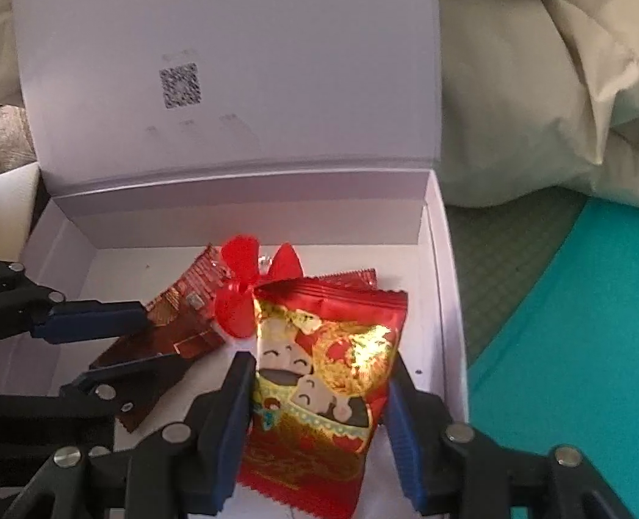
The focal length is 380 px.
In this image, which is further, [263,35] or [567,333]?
[567,333]

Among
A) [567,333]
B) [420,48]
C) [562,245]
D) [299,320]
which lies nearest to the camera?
[299,320]

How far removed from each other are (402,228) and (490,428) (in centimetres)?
10.7

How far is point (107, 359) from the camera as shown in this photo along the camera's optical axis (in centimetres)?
17.0

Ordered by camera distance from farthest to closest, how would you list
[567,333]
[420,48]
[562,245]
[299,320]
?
[562,245]
[567,333]
[420,48]
[299,320]

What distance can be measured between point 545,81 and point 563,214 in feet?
0.30

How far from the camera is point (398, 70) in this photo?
0.14 metres

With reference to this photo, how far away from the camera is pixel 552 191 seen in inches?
8.23

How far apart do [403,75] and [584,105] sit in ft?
0.32

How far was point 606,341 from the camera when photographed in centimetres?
15.4

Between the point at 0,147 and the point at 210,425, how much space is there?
31.3 centimetres

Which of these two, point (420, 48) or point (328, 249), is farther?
point (328, 249)

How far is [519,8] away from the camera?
5.36 inches

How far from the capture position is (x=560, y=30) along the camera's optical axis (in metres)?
0.14

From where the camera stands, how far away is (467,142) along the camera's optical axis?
0.17 m

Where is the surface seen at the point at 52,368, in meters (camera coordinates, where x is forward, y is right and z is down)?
(0.179, -0.161, 0.065)

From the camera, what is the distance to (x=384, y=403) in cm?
9.8

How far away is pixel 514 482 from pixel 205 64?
0.585 ft

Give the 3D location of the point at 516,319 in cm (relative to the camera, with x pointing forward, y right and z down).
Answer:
(17.0, 9.9, 3.0)

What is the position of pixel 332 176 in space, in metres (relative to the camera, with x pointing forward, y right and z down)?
(0.165, 0.006, -0.037)

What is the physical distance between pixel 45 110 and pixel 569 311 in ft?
1.00

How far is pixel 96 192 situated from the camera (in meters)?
0.18
